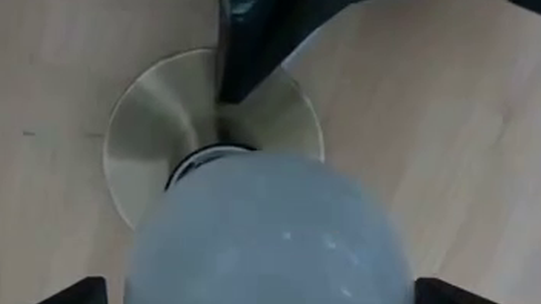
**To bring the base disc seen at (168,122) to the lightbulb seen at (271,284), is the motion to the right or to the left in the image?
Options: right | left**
right

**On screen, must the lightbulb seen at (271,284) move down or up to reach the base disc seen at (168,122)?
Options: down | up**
up

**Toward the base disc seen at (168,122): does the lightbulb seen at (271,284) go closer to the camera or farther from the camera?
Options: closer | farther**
farther

